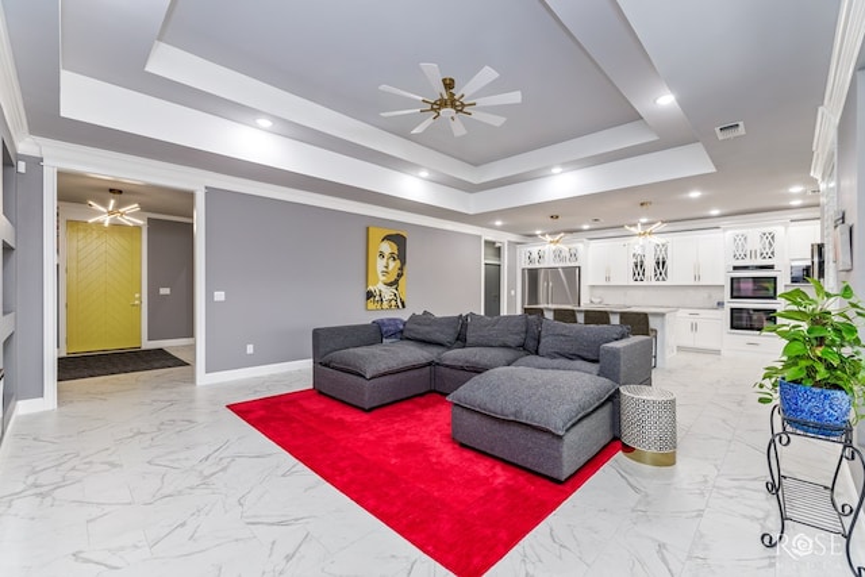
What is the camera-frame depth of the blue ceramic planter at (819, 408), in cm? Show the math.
Opposite edges: (779, 404), (850, 415)
Real size parallel to the image plane ~ 32.3 cm
Apparent size = sqrt((850 - 779)**2 + (415 - 404)**2) = 72 px
Focal length ~ 400 px
Distance from the camera = focal length * real size / apparent size = 400 * 32.3 / 72 = 179.4 cm
